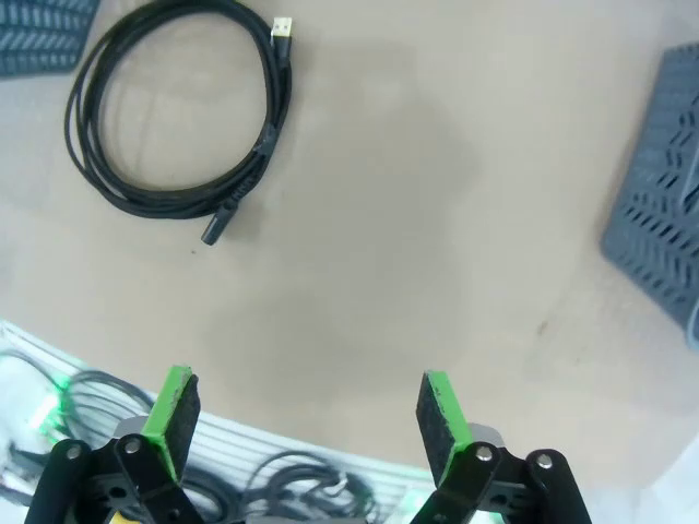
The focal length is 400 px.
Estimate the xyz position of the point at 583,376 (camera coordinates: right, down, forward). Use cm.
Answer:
(22.1, 9.9, 32.2)

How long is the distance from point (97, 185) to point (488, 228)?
300mm

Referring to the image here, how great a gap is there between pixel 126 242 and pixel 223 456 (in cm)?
43.8

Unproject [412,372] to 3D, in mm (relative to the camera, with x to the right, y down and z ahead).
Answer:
(53, 85, 324)

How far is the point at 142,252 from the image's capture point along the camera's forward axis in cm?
29.3

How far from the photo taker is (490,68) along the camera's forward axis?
0.764 feet

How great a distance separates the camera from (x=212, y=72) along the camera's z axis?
240mm

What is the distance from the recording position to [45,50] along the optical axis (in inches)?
7.44

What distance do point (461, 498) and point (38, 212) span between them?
0.384 m

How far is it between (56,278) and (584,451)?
1.908 ft

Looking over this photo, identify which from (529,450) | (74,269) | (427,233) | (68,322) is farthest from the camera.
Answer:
(529,450)

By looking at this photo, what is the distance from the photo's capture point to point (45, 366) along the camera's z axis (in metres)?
0.537

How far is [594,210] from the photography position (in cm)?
26.5

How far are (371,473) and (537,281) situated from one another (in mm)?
440

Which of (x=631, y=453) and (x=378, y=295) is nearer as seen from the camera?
(x=378, y=295)

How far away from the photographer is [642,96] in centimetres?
22.8

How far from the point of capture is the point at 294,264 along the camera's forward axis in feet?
0.956

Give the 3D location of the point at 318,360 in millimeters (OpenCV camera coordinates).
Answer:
(-25, 74, 323)

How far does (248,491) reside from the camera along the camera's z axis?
0.607 m

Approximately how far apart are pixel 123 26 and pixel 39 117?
0.119 metres

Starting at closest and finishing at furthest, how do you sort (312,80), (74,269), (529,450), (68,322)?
(312,80), (74,269), (68,322), (529,450)

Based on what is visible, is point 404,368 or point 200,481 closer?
point 404,368

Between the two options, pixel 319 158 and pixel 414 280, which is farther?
pixel 414 280
